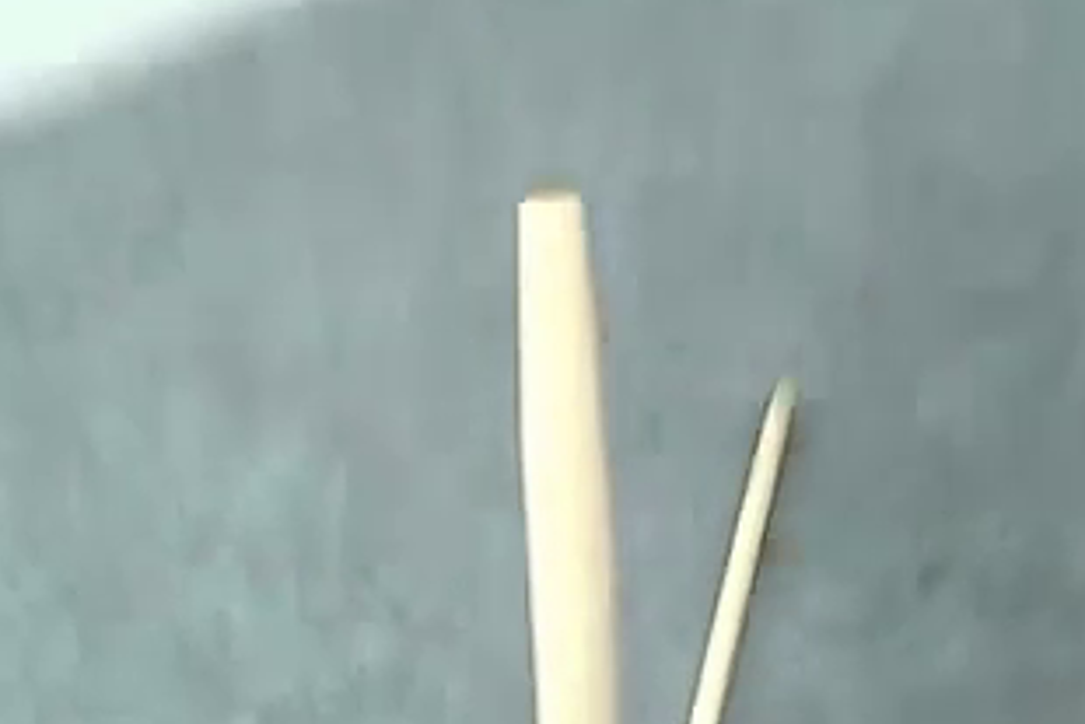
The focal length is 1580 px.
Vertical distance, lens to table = 32.2 cm
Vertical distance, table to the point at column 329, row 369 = 0.0 cm
